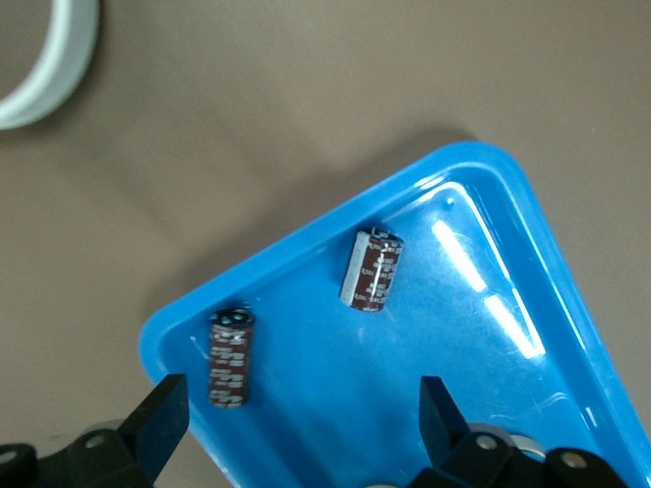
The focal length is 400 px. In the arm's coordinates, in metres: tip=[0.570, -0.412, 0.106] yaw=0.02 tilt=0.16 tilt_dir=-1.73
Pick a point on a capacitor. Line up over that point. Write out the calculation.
Capacitor: pixel (378, 248)
Going straight down, the gripper lands at: (317, 301)
Gap right in the picture ~ 0.038 m
Gap up in the picture ~ 0.043 m
Picture right, in the arm's axes = (cos(yaw), sin(yaw)) = (cos(0.02), sin(0.02)) = (1.000, 0.020)
Picture up, in the arm's axes = (-sin(yaw), cos(yaw)) = (-0.020, 1.000)
Move = gap right * picture right + gap up * picture up = 0.038 * (1.000, 0.020) + 0.043 * (-0.020, 1.000) = (0.037, 0.044) m
Goal = tip + move = (0.570, -0.412) + (0.037, 0.044) = (0.607, -0.368) m
Length of the move = sqrt(0.037**2 + 0.044**2) = 0.057 m
Already lined up (within 0.02 m)? 0.057 >= 0.02, so no
